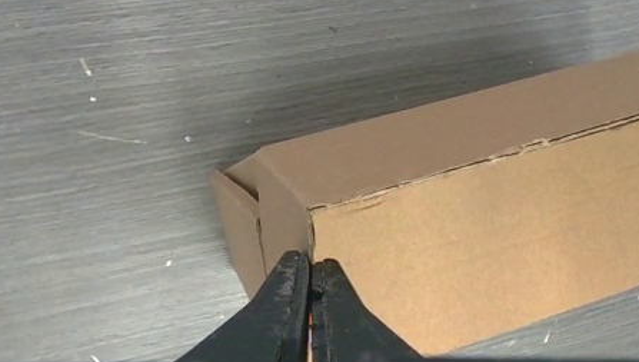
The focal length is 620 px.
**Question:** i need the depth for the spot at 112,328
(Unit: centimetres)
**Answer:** About 35.6 cm

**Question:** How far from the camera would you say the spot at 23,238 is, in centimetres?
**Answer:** About 34.0 cm

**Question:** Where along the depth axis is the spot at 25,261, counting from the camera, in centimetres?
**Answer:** About 34.1 cm

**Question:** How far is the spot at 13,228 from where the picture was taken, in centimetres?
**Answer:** About 33.8 cm

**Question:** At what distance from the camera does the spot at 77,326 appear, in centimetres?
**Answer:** About 35.1 cm

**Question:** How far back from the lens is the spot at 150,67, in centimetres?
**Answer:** About 34.8 cm

